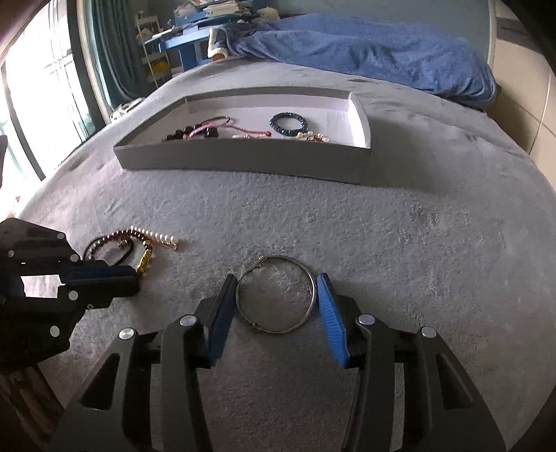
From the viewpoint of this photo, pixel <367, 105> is 33.0 cm away.
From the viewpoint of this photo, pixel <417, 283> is 11.0 cm away.
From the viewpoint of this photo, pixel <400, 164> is 19.5 cm away.
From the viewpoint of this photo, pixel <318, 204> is 15.9 cm away.
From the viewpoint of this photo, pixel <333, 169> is 16.7 cm away.
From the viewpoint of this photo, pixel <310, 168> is 17.2 cm away.
